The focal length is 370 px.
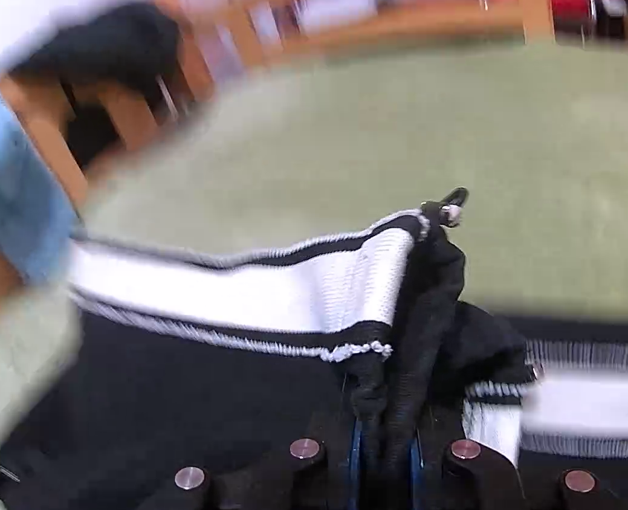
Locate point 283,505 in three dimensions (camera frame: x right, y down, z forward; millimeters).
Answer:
(-8, 47, 60)

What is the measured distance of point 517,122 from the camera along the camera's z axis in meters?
0.360

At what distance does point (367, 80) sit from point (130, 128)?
616 millimetres

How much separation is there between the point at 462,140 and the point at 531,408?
1.041 feet

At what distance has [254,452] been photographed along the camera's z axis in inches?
7.01

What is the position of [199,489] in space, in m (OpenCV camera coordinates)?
(-0.026, 0.047, 0.065)

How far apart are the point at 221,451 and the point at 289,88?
27.66 inches

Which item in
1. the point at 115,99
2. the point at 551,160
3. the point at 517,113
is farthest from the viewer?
the point at 115,99

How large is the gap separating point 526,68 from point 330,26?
439mm

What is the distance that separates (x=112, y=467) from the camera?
211 millimetres

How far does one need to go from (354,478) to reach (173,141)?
868mm

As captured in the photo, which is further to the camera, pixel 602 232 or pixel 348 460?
pixel 602 232

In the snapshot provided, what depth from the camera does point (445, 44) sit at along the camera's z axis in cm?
62.7

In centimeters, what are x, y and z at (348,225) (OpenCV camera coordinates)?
(3.0, -2.6, 33.3)

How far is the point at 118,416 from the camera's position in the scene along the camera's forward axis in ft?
0.819

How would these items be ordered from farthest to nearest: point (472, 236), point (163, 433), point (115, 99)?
point (115, 99) → point (472, 236) → point (163, 433)

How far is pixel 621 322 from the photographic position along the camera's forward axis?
0.116 m

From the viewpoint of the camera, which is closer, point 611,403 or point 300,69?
point 611,403

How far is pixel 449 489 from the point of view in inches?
2.45

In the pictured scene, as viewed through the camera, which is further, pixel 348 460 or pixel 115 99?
pixel 115 99

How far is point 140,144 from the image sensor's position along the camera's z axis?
872 mm

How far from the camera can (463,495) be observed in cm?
6.0

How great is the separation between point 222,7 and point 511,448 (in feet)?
3.238
